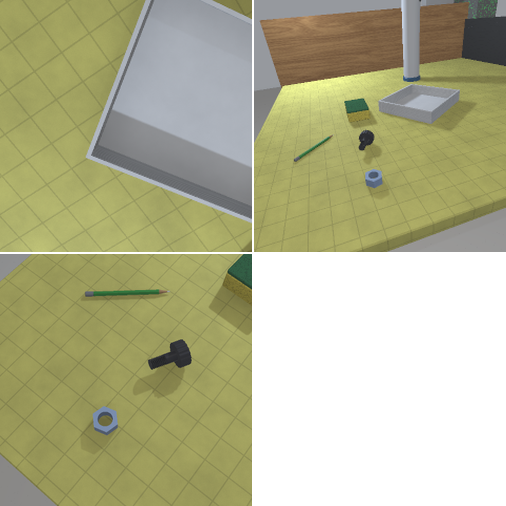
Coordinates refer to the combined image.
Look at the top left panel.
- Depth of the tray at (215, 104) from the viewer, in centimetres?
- 46.5 centimetres.
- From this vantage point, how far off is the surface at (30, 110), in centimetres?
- 50.2 centimetres.
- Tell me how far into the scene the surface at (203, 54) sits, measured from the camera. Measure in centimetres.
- 45.2 centimetres.
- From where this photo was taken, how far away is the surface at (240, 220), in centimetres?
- 50.2 centimetres.
